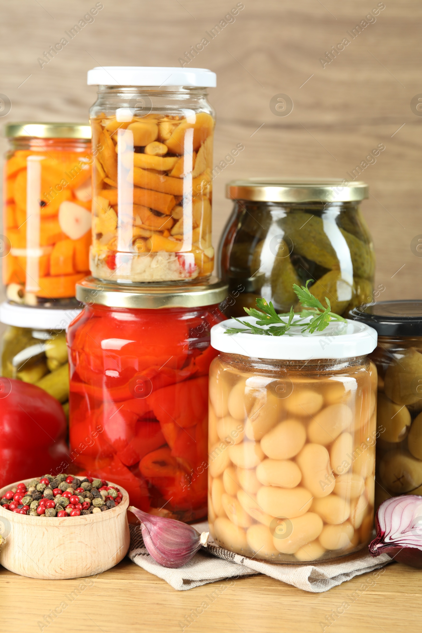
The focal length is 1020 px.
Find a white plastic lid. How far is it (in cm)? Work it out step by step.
Position in the image: (297, 341)
Edge pixels: (211, 341), (375, 341)
Apparent size = 375 − 211 = 164 px
Physical size ≈ 8.5 cm
Depth = focal length × physical size ÷ apparent size = 1020 × 8.5 ÷ 164 = 52.9 cm
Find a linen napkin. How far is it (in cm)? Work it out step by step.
Position in the image: (241, 565)
Edge pixels: (129, 557), (389, 561)
Apparent size = √((389 − 129)² + (561 − 557)²) = 260 px
Physical size ≈ 13.7 cm
Depth = focal length × physical size ÷ apparent size = 1020 × 13.7 ÷ 260 = 53.7 cm
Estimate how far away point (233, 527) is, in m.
0.55
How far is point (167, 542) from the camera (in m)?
0.54
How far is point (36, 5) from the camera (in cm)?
78.9
